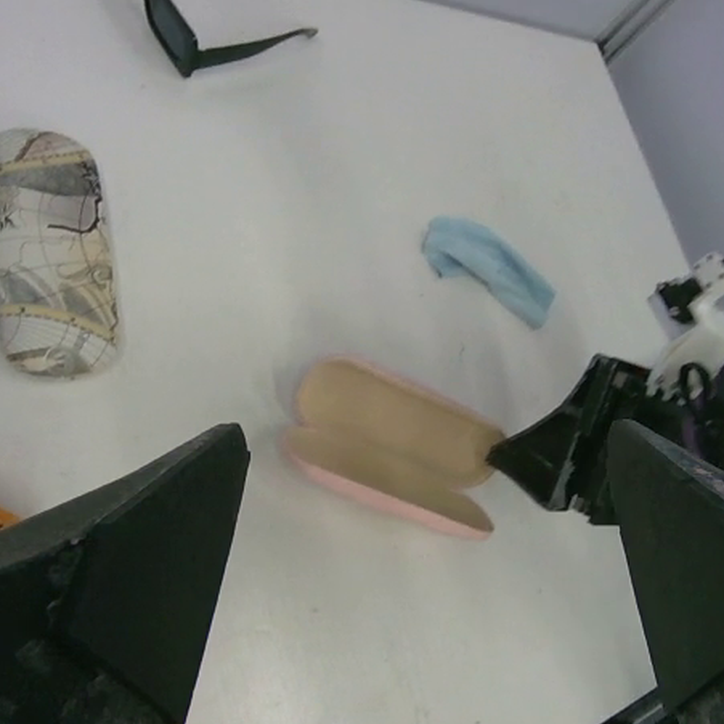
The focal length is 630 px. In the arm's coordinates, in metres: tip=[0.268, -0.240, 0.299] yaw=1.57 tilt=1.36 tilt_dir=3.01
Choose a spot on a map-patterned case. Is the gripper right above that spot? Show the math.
Map-patterned case: pixel (44, 204)
Spot straight below the gripper: (182, 564)
Offset right in the picture ≈ -0.115 m
Offset up in the picture ≈ 0.187 m
Picture right, in the arm's axes = (cos(yaw), sin(yaw)) = (cos(1.57), sin(1.57)) = (0.001, 1.000)
Picture up, in the arm's axes = (-sin(yaw), cos(yaw)) = (-1.000, 0.001)
Move = offset right · picture right + offset up · picture up = -0.115 · (0.001, 1.000) + 0.187 · (-1.000, 0.001) = (-0.187, -0.115) m
Target = tip + move = (0.268, -0.240) + (-0.187, -0.115) = (0.081, -0.355) m
Distance to move = √((-0.187)² + (-0.115)²) = 0.220 m
Lined up (within 0.02 m)? 0.220 ≥ 0.02, so no
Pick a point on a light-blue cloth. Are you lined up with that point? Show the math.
Light-blue cloth: pixel (461, 248)
Spot straight below the gripper: (182, 564)
Offset right in the picture ≈ 0.189 m
Offset up in the picture ≈ 0.274 m
Picture right, in the arm's axes = (cos(yaw), sin(yaw)) = (cos(1.57), sin(1.57)) = (0.001, 1.000)
Picture up, in the arm's axes = (-sin(yaw), cos(yaw)) = (-1.000, 0.001)
Move = offset right · picture right + offset up · picture up = 0.189 · (0.001, 1.000) + 0.274 · (-1.000, 0.001) = (-0.274, 0.189) m
Target = tip + move = (0.268, -0.240) + (-0.274, 0.189) = (-0.006, -0.051) m
Distance to move = √((-0.274)² + 0.189²) = 0.333 m
Lined up (within 0.02 m)? 0.333 ≥ 0.02, so no
